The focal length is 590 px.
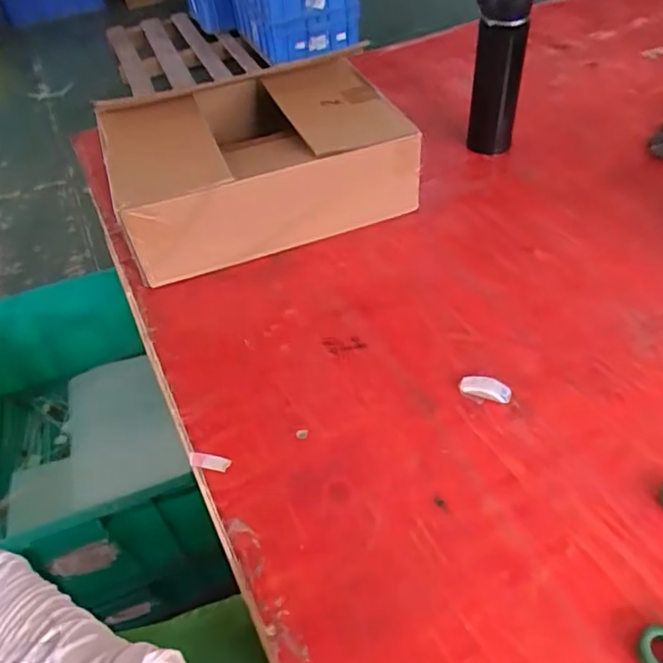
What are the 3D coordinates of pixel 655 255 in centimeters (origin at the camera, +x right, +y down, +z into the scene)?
(36.3, -8.6, 66.3)

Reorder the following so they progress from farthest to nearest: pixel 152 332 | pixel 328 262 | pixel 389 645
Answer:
pixel 328 262 > pixel 152 332 > pixel 389 645

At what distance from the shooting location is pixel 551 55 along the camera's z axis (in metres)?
1.067

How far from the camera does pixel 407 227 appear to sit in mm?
718

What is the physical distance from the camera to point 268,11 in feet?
7.760

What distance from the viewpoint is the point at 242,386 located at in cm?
56.4

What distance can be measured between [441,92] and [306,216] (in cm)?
42.5

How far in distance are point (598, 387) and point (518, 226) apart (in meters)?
0.237

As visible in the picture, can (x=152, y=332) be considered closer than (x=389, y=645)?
No

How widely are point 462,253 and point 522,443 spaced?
25.1 cm

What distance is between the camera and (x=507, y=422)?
20.47 inches

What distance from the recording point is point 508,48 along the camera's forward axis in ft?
2.401

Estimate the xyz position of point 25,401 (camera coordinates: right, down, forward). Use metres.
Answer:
(-0.632, 0.144, 1.220)

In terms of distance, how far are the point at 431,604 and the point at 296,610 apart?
0.314ft

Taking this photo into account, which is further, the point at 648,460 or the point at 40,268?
the point at 40,268

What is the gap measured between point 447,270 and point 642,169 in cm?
35.5

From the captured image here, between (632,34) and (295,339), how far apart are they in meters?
0.955

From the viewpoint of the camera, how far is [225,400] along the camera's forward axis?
557 millimetres

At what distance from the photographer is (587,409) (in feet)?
1.712

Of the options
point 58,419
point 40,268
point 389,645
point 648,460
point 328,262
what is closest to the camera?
point 389,645

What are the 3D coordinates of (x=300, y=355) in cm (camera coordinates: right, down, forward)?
(-3.1, 2.4, 59.1)

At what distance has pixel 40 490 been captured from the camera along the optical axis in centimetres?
106.3

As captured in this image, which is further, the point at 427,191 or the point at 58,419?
the point at 58,419
